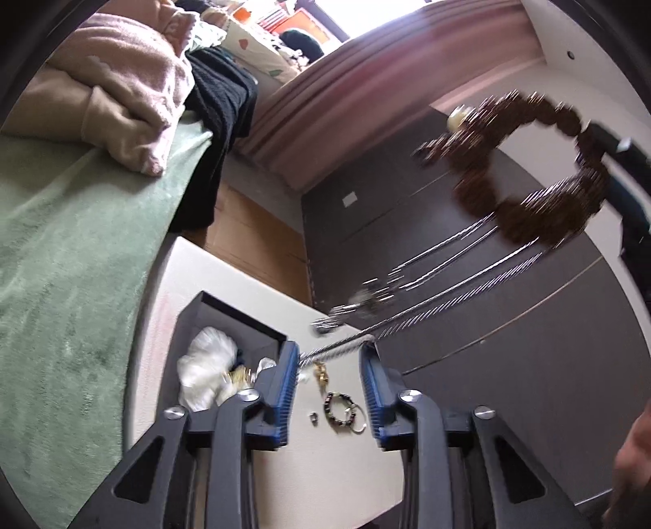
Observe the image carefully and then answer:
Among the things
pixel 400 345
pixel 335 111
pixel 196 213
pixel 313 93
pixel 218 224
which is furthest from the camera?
pixel 335 111

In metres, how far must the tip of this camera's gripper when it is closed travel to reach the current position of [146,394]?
0.165

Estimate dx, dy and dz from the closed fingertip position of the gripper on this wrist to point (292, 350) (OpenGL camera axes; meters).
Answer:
(-0.016, 0.004, 0.019)

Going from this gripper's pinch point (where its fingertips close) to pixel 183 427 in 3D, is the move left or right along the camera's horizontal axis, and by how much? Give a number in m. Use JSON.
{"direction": "left", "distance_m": 0.044}

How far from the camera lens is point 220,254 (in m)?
0.923

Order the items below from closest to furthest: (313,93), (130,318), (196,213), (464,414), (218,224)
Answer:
(464,414) → (130,318) → (196,213) → (218,224) → (313,93)

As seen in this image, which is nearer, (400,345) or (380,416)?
(380,416)

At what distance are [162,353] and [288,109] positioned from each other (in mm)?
1451

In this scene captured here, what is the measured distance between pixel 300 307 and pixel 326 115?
136.3cm

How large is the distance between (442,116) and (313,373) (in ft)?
5.310

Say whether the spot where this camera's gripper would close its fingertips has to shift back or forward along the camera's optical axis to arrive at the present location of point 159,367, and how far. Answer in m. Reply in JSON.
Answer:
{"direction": "forward", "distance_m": 0.049}

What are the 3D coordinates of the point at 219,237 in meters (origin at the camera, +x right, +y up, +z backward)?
(-0.448, 0.188, -0.959)

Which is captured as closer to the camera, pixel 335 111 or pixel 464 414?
pixel 464 414

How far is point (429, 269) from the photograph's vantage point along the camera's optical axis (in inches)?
35.96

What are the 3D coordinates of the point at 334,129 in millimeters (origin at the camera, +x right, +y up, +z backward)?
(44, 955, -1350)

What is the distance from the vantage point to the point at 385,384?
0.087m

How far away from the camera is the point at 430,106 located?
4.092 ft

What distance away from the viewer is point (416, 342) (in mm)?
826

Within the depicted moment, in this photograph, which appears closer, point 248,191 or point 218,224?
point 218,224

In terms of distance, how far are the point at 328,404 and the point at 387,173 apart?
1.291 meters

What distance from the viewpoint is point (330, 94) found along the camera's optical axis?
3.780 feet

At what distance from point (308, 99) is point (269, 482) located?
1.588 meters

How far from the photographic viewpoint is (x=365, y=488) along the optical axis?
28.1 cm

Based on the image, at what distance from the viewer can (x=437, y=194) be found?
101.6 cm

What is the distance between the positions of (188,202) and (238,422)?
0.757 metres

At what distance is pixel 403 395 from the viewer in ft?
0.257

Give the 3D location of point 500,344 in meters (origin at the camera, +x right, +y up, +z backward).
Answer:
(0.536, -0.190, -0.625)
